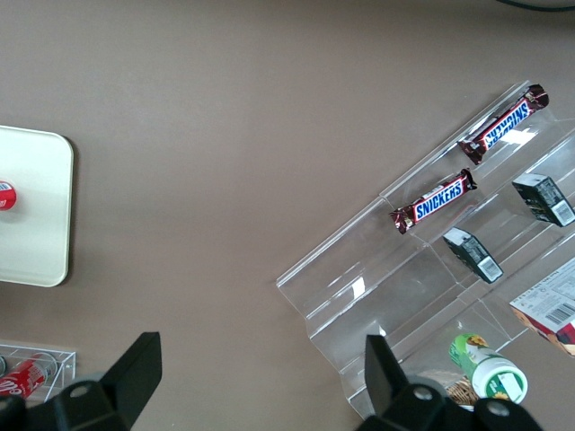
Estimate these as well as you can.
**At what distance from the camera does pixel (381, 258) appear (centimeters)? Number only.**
59.9

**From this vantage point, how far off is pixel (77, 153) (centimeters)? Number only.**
58.8

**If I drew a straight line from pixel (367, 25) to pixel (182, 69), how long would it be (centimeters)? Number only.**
29.8

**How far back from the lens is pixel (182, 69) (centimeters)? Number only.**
56.7

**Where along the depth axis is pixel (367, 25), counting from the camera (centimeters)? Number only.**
55.5

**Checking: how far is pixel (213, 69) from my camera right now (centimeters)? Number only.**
56.7

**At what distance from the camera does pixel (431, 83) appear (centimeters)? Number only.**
56.8

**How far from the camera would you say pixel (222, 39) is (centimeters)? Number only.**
56.0

